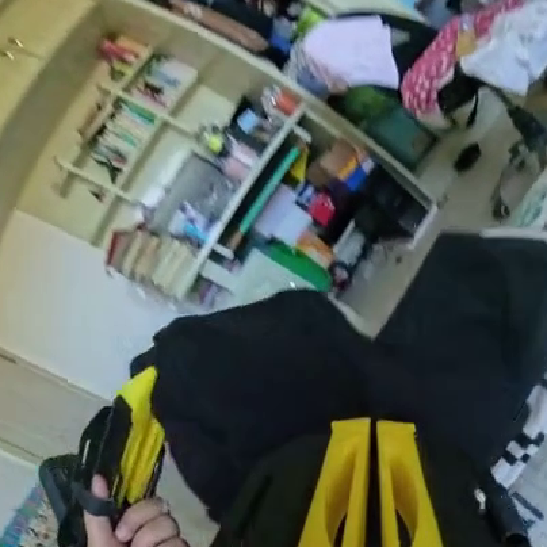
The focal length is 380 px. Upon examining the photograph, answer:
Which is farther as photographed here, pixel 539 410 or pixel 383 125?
pixel 383 125

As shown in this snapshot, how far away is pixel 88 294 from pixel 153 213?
706 mm

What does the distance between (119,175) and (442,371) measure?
100.42 inches

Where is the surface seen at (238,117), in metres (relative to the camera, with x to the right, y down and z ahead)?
(-0.240, -0.962, 2.394)

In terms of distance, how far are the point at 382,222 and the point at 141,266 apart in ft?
4.506

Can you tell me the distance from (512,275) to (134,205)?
2.542 m

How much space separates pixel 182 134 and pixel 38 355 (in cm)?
174.8

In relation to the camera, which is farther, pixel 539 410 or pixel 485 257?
pixel 485 257

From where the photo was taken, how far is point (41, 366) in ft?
8.482

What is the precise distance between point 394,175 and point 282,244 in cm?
76.6

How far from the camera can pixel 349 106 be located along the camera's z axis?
2104 millimetres

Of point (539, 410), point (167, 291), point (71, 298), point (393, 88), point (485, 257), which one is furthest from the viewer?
point (71, 298)

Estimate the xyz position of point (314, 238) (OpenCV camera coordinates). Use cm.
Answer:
(24.8, -21.7, 246.3)

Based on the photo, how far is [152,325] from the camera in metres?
2.610

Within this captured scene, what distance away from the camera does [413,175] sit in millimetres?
2135

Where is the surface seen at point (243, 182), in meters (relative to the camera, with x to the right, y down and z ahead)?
(-0.173, -0.496, 2.161)

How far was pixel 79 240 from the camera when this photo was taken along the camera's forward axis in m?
2.585

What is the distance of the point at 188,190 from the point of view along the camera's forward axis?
2.445 metres

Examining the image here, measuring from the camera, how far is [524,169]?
56.75 inches

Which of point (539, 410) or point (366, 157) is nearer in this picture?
point (539, 410)

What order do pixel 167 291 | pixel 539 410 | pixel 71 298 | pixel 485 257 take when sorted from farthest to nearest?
pixel 71 298
pixel 167 291
pixel 485 257
pixel 539 410

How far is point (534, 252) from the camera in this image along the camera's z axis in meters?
0.326

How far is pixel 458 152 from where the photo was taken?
2223mm
